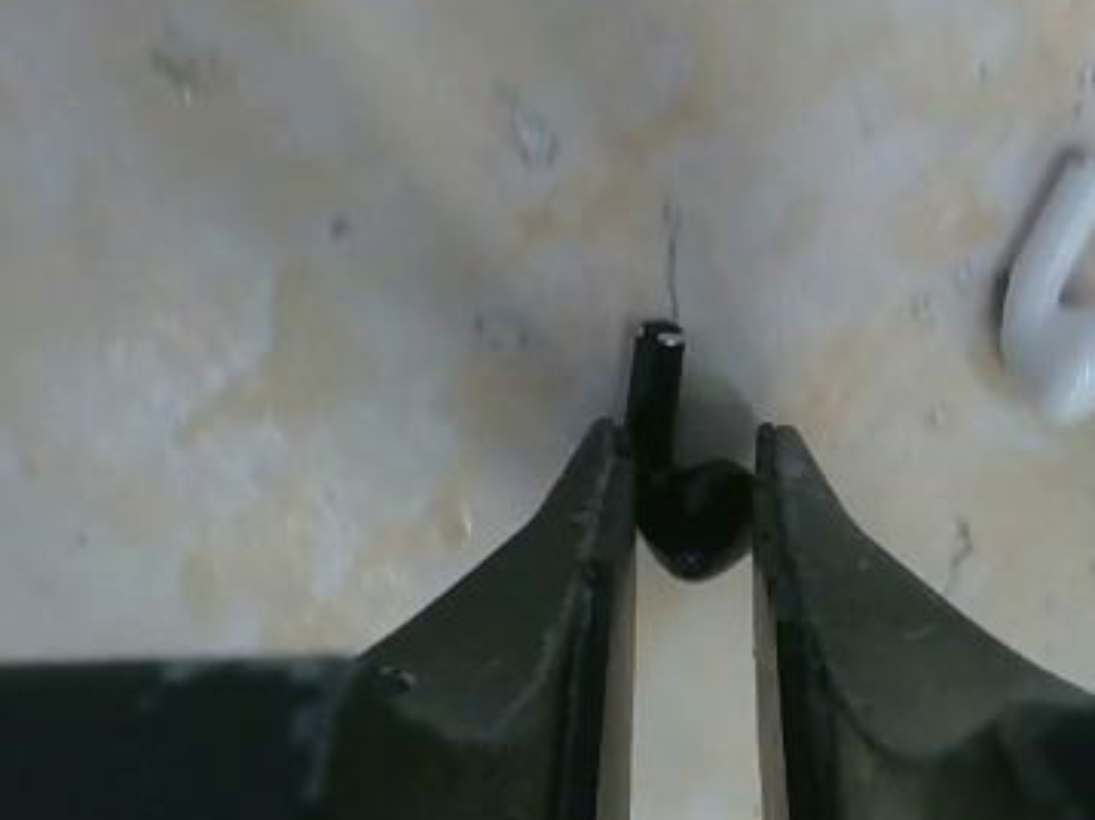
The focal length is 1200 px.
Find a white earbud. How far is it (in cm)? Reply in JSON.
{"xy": [1056, 304], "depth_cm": 14.7}
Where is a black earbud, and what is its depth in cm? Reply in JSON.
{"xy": [680, 488], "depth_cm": 15.1}
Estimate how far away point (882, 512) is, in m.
0.159
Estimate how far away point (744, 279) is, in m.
0.147
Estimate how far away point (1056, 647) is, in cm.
16.9
